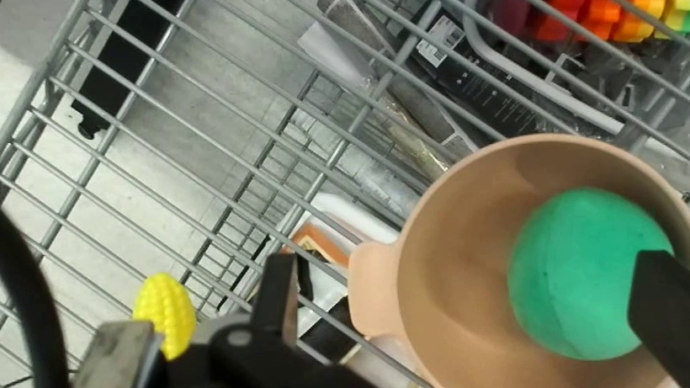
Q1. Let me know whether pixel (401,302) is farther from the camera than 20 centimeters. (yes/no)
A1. Yes.

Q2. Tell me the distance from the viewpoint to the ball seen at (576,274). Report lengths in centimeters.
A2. Close to 25.9 centimeters.

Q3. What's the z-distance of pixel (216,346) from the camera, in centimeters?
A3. Around 11.5 centimeters.

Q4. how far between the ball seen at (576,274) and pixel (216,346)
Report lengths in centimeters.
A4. approx 19.0 centimeters

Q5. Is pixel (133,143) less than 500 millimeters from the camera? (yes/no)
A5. No.

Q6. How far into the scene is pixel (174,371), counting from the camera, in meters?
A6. It's 0.114 meters away.

